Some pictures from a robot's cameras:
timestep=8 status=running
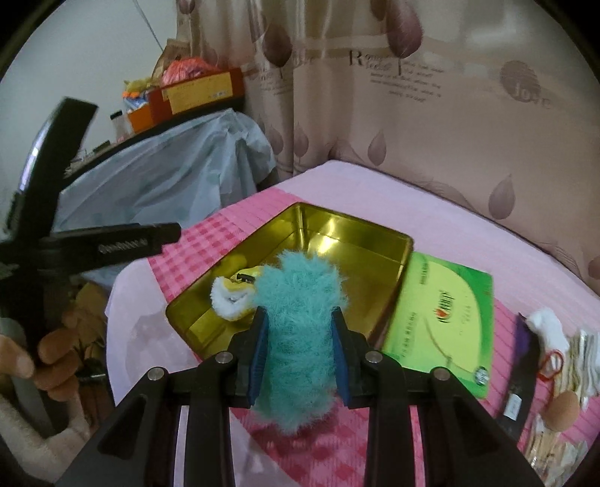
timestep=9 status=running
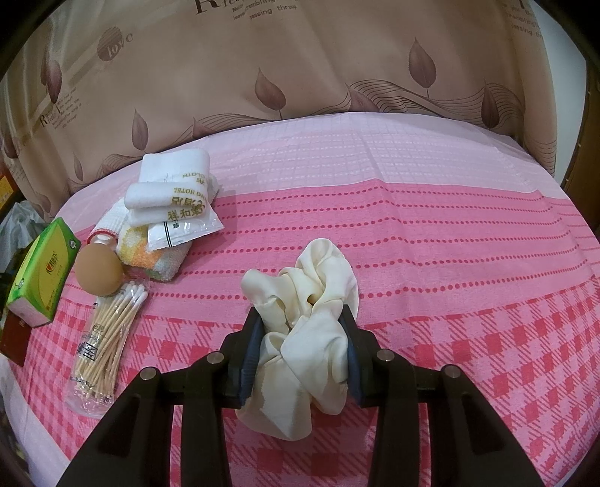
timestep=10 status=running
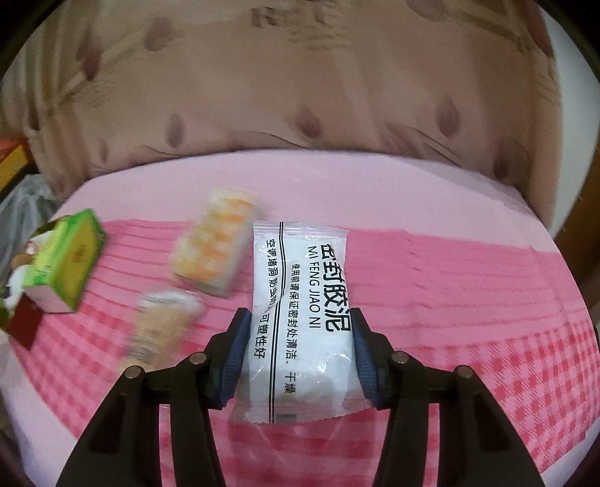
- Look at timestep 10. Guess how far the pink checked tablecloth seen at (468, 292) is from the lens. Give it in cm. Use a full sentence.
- The pink checked tablecloth seen at (468, 292) sits 17.9 cm from the camera.
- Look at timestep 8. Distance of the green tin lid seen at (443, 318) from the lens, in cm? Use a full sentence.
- From the lens, the green tin lid seen at (443, 318) is about 15.0 cm away.
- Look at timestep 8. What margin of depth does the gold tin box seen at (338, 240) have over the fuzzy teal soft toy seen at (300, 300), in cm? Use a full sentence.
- Behind the fuzzy teal soft toy seen at (300, 300), at a greater camera distance, sits the gold tin box seen at (338, 240), by 20.7 cm.
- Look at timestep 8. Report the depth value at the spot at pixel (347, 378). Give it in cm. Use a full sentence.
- From the lens, the spot at pixel (347, 378) is about 7.0 cm away.
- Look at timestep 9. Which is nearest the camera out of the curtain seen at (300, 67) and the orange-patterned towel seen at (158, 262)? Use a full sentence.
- Comparing the curtain seen at (300, 67) with the orange-patterned towel seen at (158, 262), the nearer to the camera is the orange-patterned towel.
